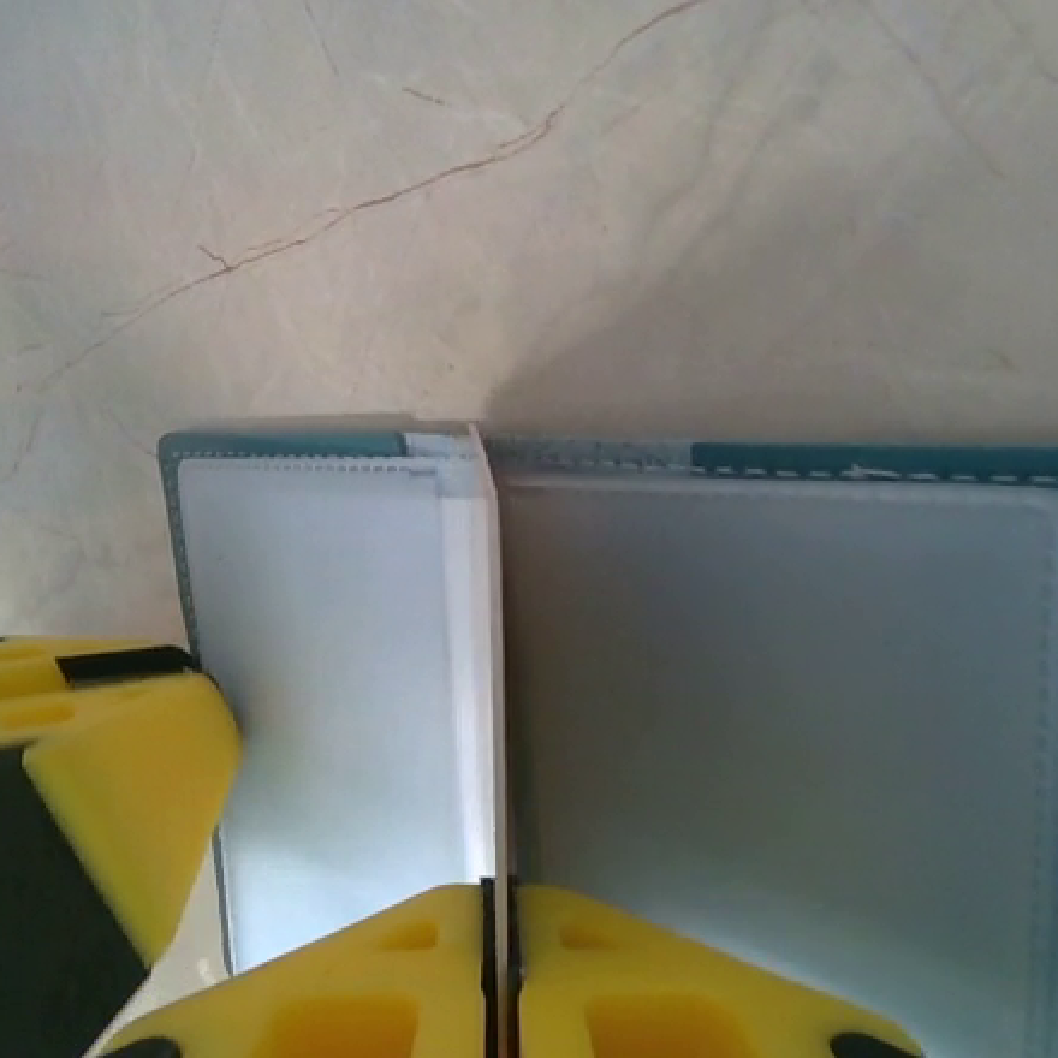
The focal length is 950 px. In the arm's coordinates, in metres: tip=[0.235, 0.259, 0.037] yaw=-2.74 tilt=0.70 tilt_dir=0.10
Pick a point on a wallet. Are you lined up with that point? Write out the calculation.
Wallet: at (811, 724)
Where the gripper would land if lowered vertically: (650, 818)
Offset right in the image ≈ 0.019 m
Offset up in the image ≈ 0.017 m
Image right, in the arm's axes = (cos(yaw), sin(yaw)) = (cos(-2.74), sin(-2.74)) = (-0.920, -0.391)
Image up, in the arm's axes = (-sin(yaw), cos(yaw)) = (0.391, -0.920)
Move = offset right × image right + offset up × image up = 0.019 × (-0.920, -0.391) + 0.017 × (0.391, -0.920) = (-0.011, -0.023) m
Target = tip + move = (0.235, 0.259) + (-0.011, -0.023) = (0.224, 0.236) m
Length of the move = √((-0.011)² + (-0.023)²) = 0.025 m
Lined up (within 0.02 m)? 0.025 ≥ 0.02, so no
